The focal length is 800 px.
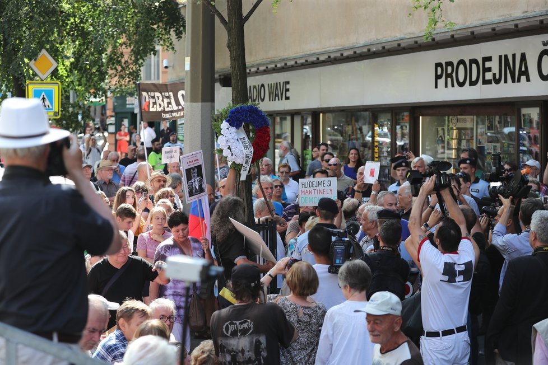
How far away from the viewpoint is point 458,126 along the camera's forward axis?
15.0m

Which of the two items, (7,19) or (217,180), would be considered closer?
(217,180)

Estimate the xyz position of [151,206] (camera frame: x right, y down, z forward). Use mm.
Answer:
(-1645, 318, 10727)

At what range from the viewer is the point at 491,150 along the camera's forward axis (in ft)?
46.7

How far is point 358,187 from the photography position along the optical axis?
11.8 meters

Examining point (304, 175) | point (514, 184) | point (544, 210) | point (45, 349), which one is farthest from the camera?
point (304, 175)

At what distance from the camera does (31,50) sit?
1698cm

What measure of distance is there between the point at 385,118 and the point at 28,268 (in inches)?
577

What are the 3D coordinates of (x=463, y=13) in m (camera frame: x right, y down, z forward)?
(3.13, -2.80, 13.23)

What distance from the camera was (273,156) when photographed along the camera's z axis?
2253 cm

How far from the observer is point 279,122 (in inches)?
890

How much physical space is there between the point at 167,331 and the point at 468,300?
2857mm

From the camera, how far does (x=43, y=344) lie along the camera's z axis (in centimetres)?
266

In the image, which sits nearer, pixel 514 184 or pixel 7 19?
pixel 514 184

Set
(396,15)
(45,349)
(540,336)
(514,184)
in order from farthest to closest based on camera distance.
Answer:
1. (396,15)
2. (514,184)
3. (540,336)
4. (45,349)

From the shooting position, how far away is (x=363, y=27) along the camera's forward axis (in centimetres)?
1586

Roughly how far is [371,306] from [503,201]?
3594 mm

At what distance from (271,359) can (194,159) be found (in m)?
4.26

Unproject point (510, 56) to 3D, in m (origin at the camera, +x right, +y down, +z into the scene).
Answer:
(3.80, -2.03, 12.87)

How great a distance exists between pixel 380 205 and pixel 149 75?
42.0 meters

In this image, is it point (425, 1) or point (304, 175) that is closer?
point (425, 1)

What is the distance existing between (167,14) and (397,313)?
56.6 ft

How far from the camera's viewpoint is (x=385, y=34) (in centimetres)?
1512
